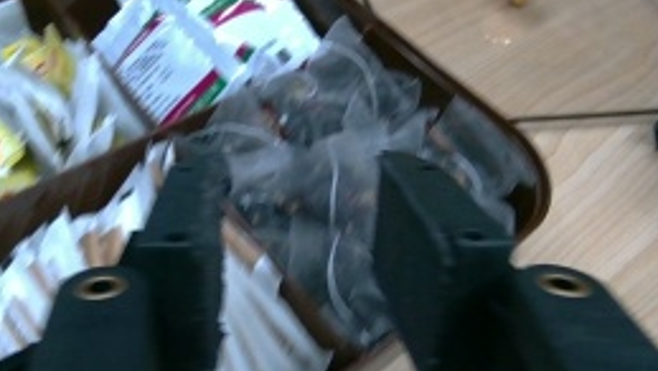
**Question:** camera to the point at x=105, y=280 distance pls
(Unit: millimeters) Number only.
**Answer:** 73

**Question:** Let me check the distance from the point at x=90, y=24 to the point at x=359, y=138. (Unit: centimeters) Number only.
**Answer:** 17.4

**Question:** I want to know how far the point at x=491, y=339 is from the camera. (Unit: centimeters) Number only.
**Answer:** 8.5

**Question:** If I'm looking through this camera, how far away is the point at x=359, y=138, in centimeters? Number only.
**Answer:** 25.1

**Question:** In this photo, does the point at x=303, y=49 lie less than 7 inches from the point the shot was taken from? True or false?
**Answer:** false

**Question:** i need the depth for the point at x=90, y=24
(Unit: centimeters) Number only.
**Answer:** 30.4

